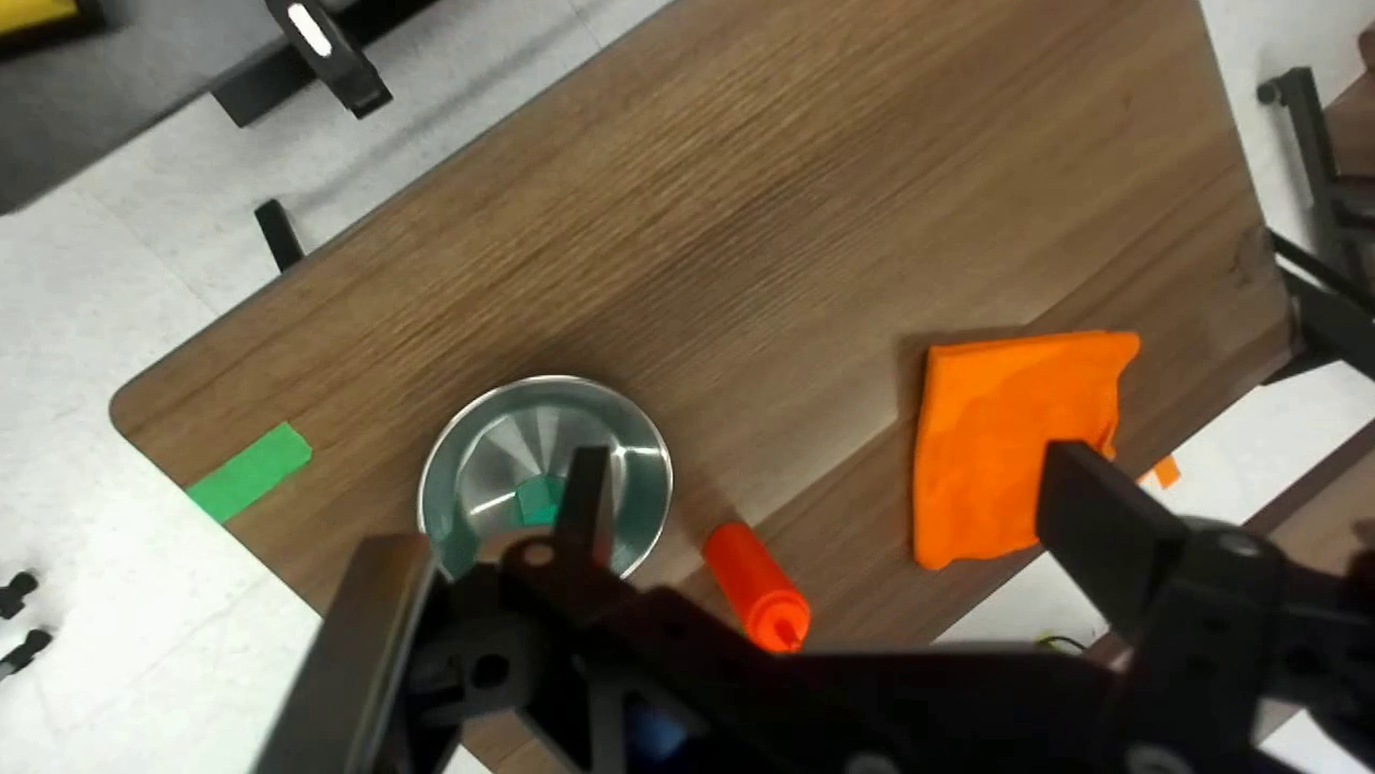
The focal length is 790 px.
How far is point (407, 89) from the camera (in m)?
0.993
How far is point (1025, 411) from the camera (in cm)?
51.9
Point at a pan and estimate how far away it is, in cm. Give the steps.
Position in the image: (495, 436)
Opposite edges: (420, 477), (673, 476)
Size in pixels = sqrt((673 - 420)**2 + (477 - 476)**2) = 253 px
Physical size ~ 13.2 cm
Depth = focal length * physical size / size in pixels = 790 * 13.2 / 253 = 41.2 cm
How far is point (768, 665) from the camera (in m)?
0.085
